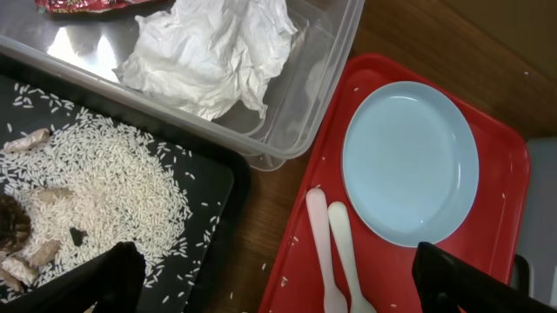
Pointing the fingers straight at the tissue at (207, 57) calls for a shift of 5.9 cm left and 4.3 cm up.
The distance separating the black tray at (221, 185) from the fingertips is 18.6 cm.
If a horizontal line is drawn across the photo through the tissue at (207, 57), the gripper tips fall below it.
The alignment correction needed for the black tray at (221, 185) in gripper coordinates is 5.5 cm left and 7.2 cm down.
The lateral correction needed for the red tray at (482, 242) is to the right.
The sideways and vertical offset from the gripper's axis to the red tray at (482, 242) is 26.0 cm right and 18.2 cm down.
